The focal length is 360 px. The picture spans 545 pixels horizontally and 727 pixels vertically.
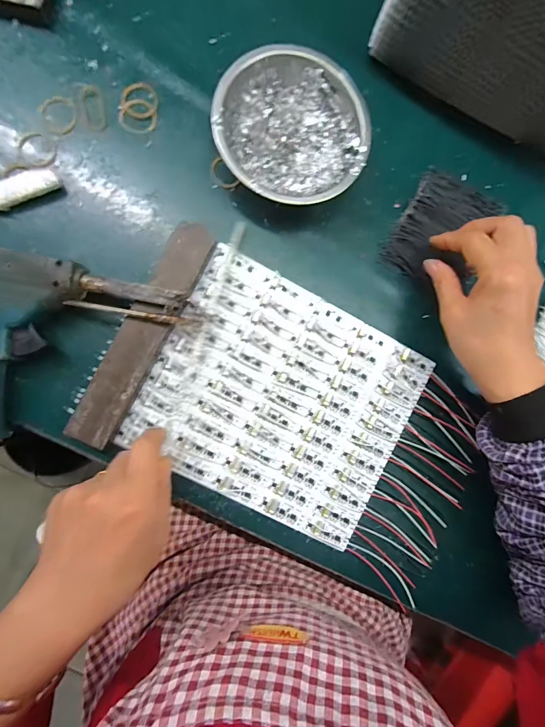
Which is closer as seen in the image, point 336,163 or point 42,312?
point 42,312

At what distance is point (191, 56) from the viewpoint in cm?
33.7

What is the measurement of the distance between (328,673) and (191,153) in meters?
0.410

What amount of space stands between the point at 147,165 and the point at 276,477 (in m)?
0.296

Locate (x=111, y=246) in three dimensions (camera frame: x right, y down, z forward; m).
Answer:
(-0.138, -0.101, 0.331)

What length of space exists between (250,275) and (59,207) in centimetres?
16.9

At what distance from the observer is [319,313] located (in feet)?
1.097

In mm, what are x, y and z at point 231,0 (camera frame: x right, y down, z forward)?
(-35, -326, 343)

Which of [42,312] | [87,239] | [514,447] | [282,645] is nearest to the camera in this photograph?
[282,645]

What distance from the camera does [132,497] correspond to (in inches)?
9.17

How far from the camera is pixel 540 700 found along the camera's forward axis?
0.216 meters

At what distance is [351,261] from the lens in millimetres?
347

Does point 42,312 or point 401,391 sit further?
point 401,391

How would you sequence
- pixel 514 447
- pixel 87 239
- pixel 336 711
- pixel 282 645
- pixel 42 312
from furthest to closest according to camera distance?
pixel 87 239, pixel 42 312, pixel 514 447, pixel 282 645, pixel 336 711

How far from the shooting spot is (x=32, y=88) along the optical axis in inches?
12.71

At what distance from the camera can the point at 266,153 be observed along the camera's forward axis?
0.333 metres

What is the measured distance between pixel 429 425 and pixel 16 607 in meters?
0.342

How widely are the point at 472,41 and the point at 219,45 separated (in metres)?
0.218

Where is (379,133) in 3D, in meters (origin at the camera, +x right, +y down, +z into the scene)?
(0.105, -0.221, 0.352)

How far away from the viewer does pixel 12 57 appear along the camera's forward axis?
1.070 feet

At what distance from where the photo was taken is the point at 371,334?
0.335m

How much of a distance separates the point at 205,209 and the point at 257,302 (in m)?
0.095
